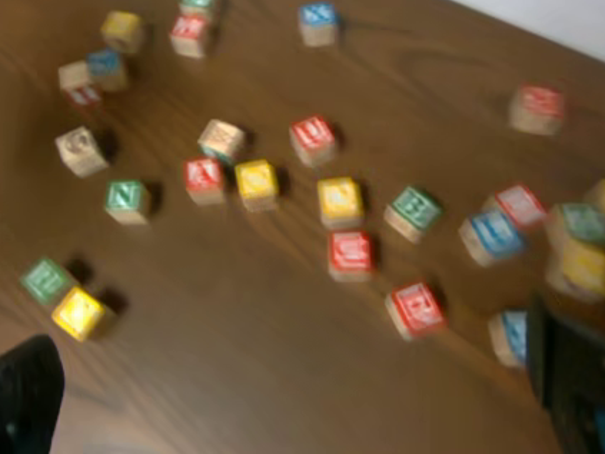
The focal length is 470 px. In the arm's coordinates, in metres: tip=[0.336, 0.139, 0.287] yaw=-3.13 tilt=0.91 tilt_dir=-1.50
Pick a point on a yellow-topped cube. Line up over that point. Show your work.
Yellow-topped cube: pixel (338, 189)
Where the gripper would land: (315, 415)
Error right in the picture ≈ 0.024 m
Error up in the picture ≈ 0.175 m
Picture right, in the arm's axes = (cos(yaw), sin(yaw)) = (cos(-3.13), sin(-3.13)) = (-1.000, -0.012)
Picture up, in the arm's axes = (-sin(yaw), cos(yaw)) = (0.012, -1.000)
Move = error right × picture right + error up × picture up = 0.024 × (-1.000, -0.012) + 0.175 × (0.012, -1.000) = (-0.022, -0.175) m
New position = tip + move = (0.336, 0.139) + (-0.022, -0.175) = (0.314, -0.036) m
Length of the move = √((-0.022)² + (-0.175)²) = 0.176 m
Already lined up (within 0.02 m)? 0.176 ≥ 0.02, so no
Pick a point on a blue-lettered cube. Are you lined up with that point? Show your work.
Blue-lettered cube: pixel (494, 241)
Where the gripper would land: (315, 415)
Error right in the picture ≈ 0.146 m
Error up in the picture ≈ 0.126 m
Picture right, in the arm's axes = (cos(yaw), sin(yaw)) = (cos(-3.13), sin(-3.13)) = (-1.000, -0.012)
Picture up, in the arm's axes = (-sin(yaw), cos(yaw)) = (0.012, -1.000)
Move = error right × picture right + error up × picture up = 0.146 × (-1.000, -0.012) + 0.126 × (0.012, -1.000) = (-0.144, -0.128) m
New position = tip + move = (0.336, 0.139) + (-0.144, -0.128) = (0.192, 0.011) m
Length of the move = √((-0.144)² + (-0.128)²) = 0.193 m
Lined up (within 0.02 m)? 0.193 ≥ 0.02, so no
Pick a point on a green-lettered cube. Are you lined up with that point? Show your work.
Green-lettered cube: pixel (49, 281)
Where the gripper would land: (315, 415)
Error right in the picture ≈ -0.217 m
Error up in the picture ≈ 0.097 m
Picture right, in the arm's axes = (cos(yaw), sin(yaw)) = (cos(-3.13), sin(-3.13)) = (-1.000, -0.012)
Picture up, in the arm's axes = (-sin(yaw), cos(yaw)) = (0.012, -1.000)
Move = error right × picture right + error up × picture up = -0.217 × (-1.000, -0.012) + 0.097 × (0.012, -1.000) = (0.218, -0.094) m
New position = tip + move = (0.336, 0.139) + (0.218, -0.094) = (0.554, 0.045) m
Length of the move = √(0.218² + (-0.094)²) = 0.237 m
Lined up (within 0.02 m)? 0.237 ≥ 0.02, so no
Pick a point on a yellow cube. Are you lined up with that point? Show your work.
Yellow cube: pixel (80, 311)
Where the gripper would land: (315, 415)
Error right in the picture ≈ -0.186 m
Error up in the picture ≈ 0.073 m
Picture right, in the arm's axes = (cos(yaw), sin(yaw)) = (cos(-3.13), sin(-3.13)) = (-1.000, -0.012)
Picture up, in the arm's axes = (-sin(yaw), cos(yaw)) = (0.012, -1.000)
Move = error right × picture right + error up × picture up = -0.186 × (-1.000, -0.012) + 0.073 × (0.012, -1.000) = (0.187, -0.071) m
New position = tip + move = (0.336, 0.139) + (0.187, -0.071) = (0.523, 0.068) m
Length of the move = √(0.187² + (-0.071)²) = 0.200 m
Lined up (within 0.02 m)? 0.200 ≥ 0.02, so no
